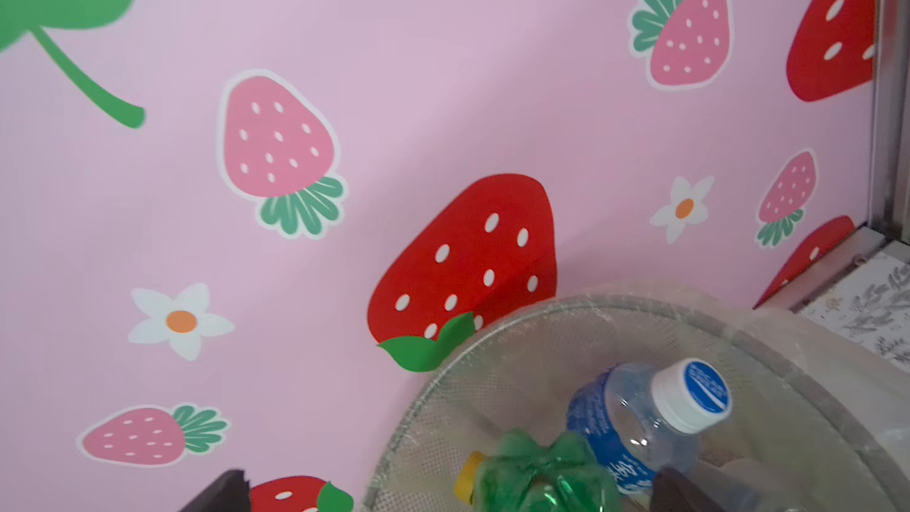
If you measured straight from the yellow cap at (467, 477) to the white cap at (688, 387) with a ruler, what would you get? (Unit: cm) 14.7 cm
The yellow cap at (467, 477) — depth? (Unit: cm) 27.3 cm
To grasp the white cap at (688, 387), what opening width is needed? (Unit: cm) 3.6 cm
